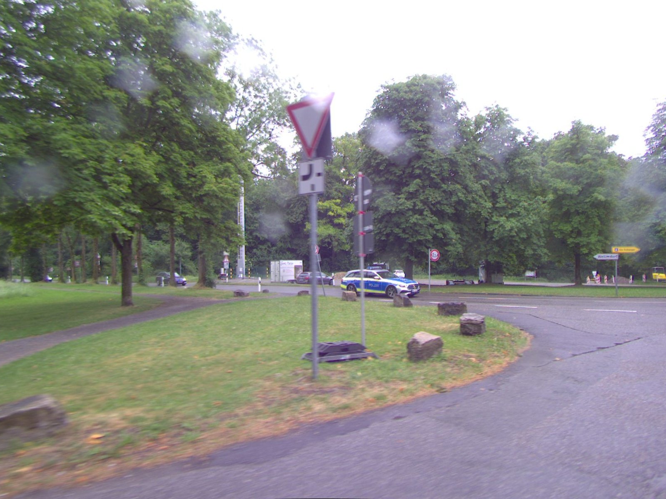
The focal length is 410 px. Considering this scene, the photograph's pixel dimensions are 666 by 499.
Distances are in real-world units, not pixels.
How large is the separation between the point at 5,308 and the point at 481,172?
3348cm

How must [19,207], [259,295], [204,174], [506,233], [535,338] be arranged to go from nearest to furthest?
[535,338] → [19,207] → [204,174] → [259,295] → [506,233]

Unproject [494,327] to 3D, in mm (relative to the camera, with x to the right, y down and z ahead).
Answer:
(3711, 1733, 9463)

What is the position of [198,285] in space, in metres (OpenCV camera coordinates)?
(-10.14, 2.58, 30.80)

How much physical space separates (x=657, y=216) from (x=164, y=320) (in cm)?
3299

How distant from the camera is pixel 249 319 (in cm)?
1151

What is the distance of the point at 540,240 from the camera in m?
31.8

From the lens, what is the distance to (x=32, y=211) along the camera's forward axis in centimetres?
1699

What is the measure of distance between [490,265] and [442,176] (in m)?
12.5

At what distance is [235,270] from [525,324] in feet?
191

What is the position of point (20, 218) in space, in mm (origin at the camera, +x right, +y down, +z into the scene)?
(-12846, -1233, 16631)

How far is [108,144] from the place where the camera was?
15.0 metres

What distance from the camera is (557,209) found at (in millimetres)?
31870

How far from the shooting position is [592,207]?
35247 mm

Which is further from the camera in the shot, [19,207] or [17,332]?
[19,207]

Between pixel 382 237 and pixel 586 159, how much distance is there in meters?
15.7

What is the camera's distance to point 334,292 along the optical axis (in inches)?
856

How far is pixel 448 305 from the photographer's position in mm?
12955

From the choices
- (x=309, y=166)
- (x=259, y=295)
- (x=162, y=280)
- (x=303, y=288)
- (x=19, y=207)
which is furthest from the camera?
(x=162, y=280)

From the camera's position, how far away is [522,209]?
99.2 feet

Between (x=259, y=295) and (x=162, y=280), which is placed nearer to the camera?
(x=259, y=295)

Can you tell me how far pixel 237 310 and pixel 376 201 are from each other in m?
17.8

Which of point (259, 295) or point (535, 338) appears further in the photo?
point (259, 295)
